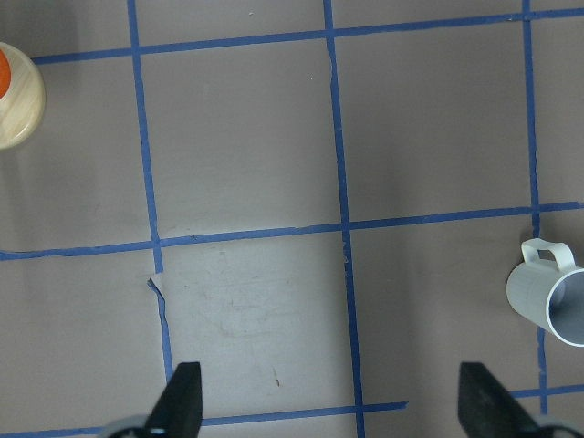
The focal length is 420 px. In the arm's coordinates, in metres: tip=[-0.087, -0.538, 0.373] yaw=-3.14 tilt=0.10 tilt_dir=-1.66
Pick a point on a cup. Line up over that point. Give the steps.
Cup: at (544, 287)
Going straight down, the gripper lands at: (304, 261)
Gap right in the image: about 0.259 m
Gap up in the image: about -0.025 m
Image right, in the arm's axes = (cos(yaw), sin(yaw)) = (cos(-3.14), sin(-3.14)) = (-1.000, -0.002)
Image up, in the arm's axes = (-sin(yaw), cos(yaw)) = (0.002, -1.000)
Move = gap right * image right + gap up * image up = 0.259 * (-1.000, -0.002) + (-0.025) * (0.002, -1.000) = (-0.259, 0.024) m
Target = tip + move = (-0.087, -0.538) + (-0.259, 0.024) = (-0.346, -0.514) m
Length of the move = sqrt((-0.259)^2 + 0.024^2) = 0.260 m
Lined up before the move (within 0.02 m)? 0.260 >= 0.02, so no
